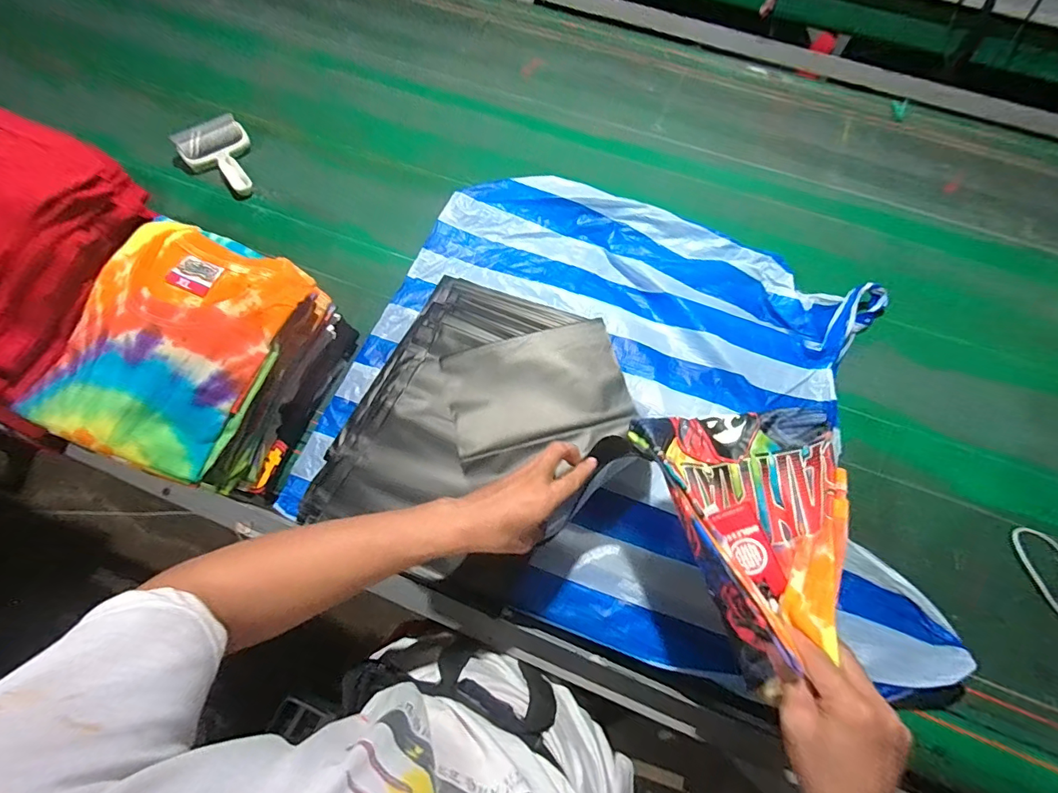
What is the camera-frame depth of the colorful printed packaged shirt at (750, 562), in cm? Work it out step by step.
Edges: (635, 420), (775, 703)
Real size across the view ≈ 31.3 cm
Size in the image = √((775 − 635)² + (703 − 420)²) = 316 px
Focal length ≈ 460 px
Distance from the camera = focal length × real size / size in the image = 460 × 31.3 / 316 = 45.6 cm
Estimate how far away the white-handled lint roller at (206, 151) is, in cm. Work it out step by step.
Edges: (210, 119), (245, 199)
Real size across the view ≈ 15.8 cm
Size in the image = √((245 − 210)² + (199 − 119)²) = 87 px
Distance from the camera = focal length × real size / size in the image = 460 × 15.8 / 87 = 83.5 cm
